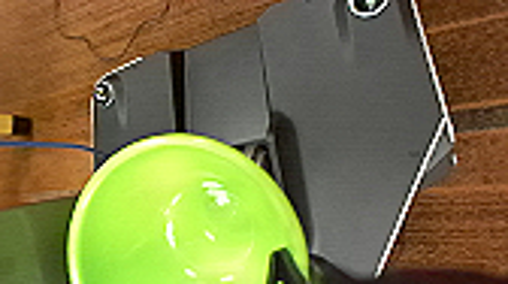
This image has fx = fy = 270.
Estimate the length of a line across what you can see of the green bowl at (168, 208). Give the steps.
Real size ≈ 9.9 cm
Opposite edges: (77, 208), (291, 208)
Size in the image = 291 − 77 = 214 px
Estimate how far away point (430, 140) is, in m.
0.341
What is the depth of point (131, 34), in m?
0.855
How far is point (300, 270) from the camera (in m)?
0.112
